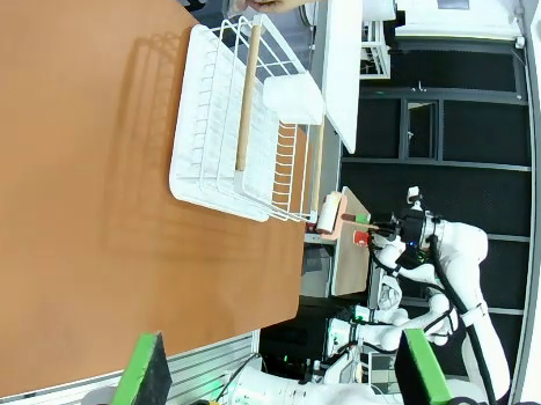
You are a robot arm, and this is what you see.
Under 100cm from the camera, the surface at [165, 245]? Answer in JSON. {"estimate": true}
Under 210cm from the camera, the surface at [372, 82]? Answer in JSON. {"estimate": false}
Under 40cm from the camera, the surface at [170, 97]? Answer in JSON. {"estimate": false}
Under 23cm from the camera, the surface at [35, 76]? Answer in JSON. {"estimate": false}
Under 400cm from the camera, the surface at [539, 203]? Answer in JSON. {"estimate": true}
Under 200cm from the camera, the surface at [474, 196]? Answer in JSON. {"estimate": false}
